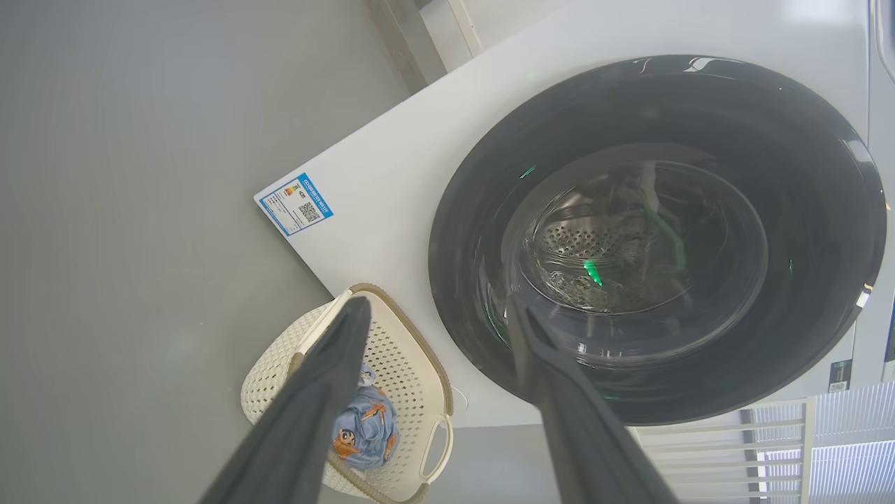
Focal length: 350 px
1. How far should the jaws open to grab the blue label sticker? [cm]
About 6.2 centimetres.
2. distance from camera to the blue label sticker? [cm]
About 47.4 centimetres.
3. What is the distance between the camera and the basket? [cm]
Somewhere near 56.8 centimetres.
